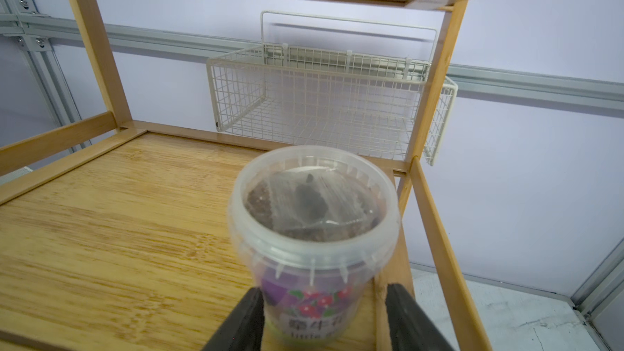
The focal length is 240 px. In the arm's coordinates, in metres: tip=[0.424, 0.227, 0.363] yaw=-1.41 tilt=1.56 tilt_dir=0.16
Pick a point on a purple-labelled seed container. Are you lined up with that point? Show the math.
Purple-labelled seed container: pixel (305, 319)
Going straight down, the gripper lands at: (323, 321)
Gap right in the image ≈ -0.008 m
Gap up in the image ≈ -0.006 m
Image right, in the arm's axes = (cos(yaw), sin(yaw)) = (cos(-1.41), sin(-1.41)) = (0.160, -0.987)
Image up, in the arm's axes = (-sin(yaw), cos(yaw)) = (0.987, 0.160)
Move = gap right × image right + gap up × image up = -0.008 × (0.160, -0.987) + (-0.006) × (0.987, 0.160) = (-0.007, 0.007) m
Goal = tip + move = (0.424, 0.227) + (-0.007, 0.007) = (0.417, 0.234) m
Length of the move = √((-0.007)² + 0.007²) = 0.010 m
Lined up (within 0.02 m)? 0.010 < 0.02, so yes
